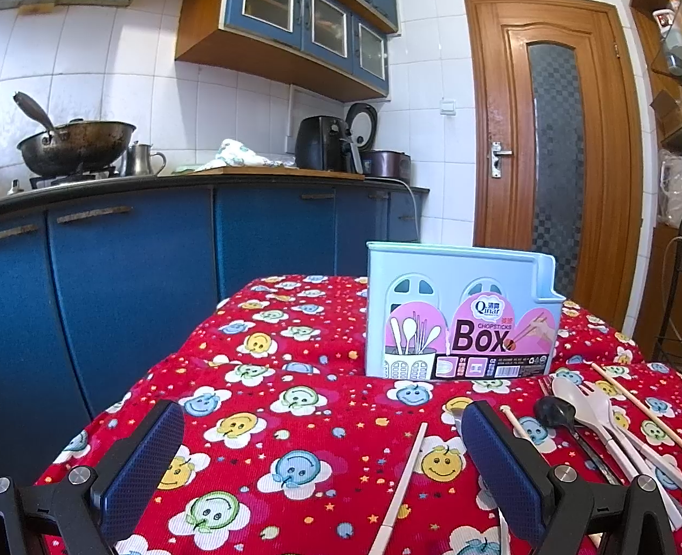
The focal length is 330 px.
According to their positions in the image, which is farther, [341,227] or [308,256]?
[341,227]

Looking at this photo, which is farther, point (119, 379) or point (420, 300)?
point (119, 379)

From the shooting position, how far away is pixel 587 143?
115.1cm

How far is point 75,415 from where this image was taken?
469 mm

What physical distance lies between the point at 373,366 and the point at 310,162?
1.21 meters

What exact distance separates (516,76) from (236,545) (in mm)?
1845

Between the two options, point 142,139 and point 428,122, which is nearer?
point 142,139

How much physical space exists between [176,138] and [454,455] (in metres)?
1.29

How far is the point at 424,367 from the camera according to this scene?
0.877 feet

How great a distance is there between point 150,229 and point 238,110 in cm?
91.8

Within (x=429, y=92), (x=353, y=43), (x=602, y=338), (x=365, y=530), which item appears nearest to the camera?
(x=365, y=530)

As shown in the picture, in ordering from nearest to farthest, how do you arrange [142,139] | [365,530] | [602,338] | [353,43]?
1. [365,530]
2. [602,338]
3. [142,139]
4. [353,43]

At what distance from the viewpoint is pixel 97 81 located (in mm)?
750

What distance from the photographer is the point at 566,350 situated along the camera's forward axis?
0.32 metres

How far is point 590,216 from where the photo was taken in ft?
4.01

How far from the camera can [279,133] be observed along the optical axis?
1.48 metres

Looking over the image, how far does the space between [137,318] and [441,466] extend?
63.7 centimetres

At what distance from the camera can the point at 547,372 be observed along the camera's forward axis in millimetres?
272

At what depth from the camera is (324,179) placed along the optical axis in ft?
3.28

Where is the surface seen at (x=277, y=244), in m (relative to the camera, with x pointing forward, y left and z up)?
(0.898, 0.172, 0.091)

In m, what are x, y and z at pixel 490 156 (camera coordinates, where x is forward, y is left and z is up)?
(1.439, -0.729, 0.597)

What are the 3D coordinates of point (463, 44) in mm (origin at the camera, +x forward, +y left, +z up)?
(1365, -654, 1249)

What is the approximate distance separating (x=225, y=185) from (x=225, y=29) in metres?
0.61
